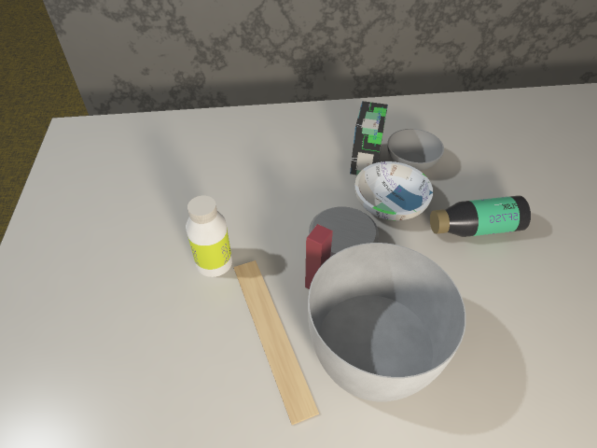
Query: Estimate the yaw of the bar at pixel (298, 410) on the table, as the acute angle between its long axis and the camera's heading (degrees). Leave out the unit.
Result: 22
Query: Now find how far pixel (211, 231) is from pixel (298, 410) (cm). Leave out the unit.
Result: 20.3
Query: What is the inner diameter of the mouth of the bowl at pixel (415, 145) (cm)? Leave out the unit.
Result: 7.7
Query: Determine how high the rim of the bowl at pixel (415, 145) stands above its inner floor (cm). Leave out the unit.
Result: 3.0
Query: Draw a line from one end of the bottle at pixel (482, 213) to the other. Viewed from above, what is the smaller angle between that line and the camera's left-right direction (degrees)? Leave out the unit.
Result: 8
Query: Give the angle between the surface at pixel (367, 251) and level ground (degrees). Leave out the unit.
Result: 89
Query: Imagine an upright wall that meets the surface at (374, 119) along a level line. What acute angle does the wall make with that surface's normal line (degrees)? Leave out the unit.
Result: 0
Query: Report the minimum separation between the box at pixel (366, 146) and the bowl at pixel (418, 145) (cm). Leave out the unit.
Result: 0.9
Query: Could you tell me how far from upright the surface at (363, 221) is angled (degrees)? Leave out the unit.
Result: 89
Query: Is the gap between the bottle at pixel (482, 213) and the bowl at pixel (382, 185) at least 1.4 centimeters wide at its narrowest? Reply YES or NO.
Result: NO
